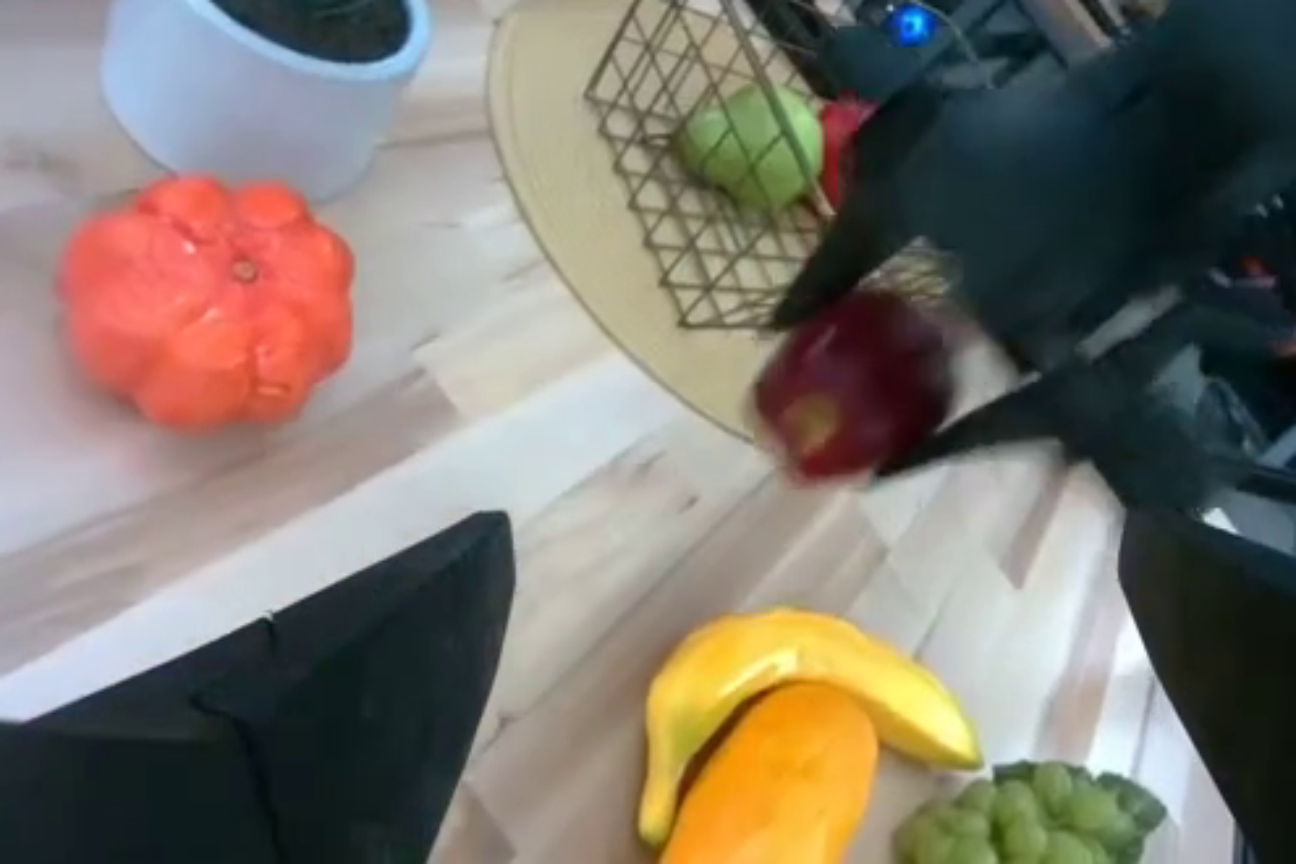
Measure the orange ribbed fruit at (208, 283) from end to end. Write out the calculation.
Actual span: about 7.2 cm
Opposite edges: (208, 179), (208, 425)
Apparent span = 425 - 179 = 246 px
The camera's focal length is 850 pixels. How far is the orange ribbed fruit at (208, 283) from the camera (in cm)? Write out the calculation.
Distance from the camera = focal length * actual span / apparent span = 850 * 7.2 / 246 = 24.9 cm
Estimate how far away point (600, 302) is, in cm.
41.9
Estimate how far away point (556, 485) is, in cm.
35.3
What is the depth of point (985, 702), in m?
0.47
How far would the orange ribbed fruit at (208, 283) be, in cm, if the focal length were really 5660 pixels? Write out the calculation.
Distance from the camera = focal length * actual span / apparent span = 5660 * 7.2 / 246 = 165.7 cm
